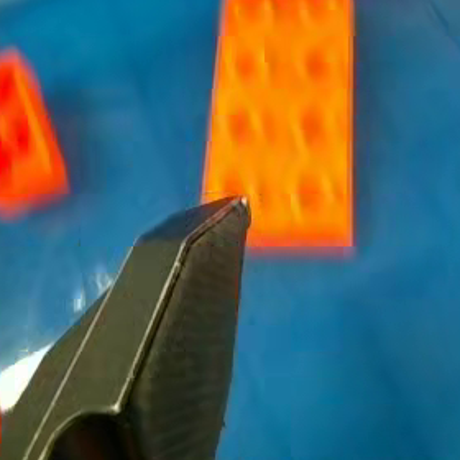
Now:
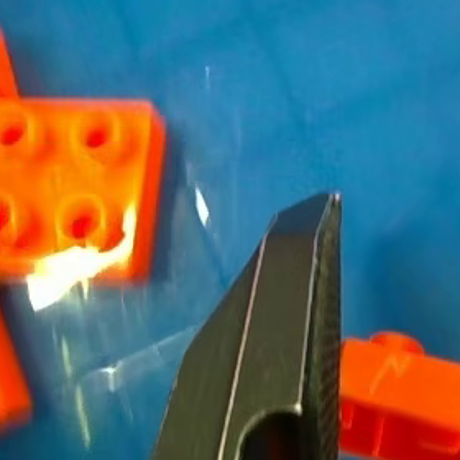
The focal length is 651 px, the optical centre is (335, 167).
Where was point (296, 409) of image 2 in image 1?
on the gripper
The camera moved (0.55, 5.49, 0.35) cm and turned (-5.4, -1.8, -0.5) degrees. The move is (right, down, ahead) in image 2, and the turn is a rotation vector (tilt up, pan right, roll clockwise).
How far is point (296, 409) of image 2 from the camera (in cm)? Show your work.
Match in image 1: it moves with the camera, so can't triangulate
Depth by eye ~ 5.9 cm
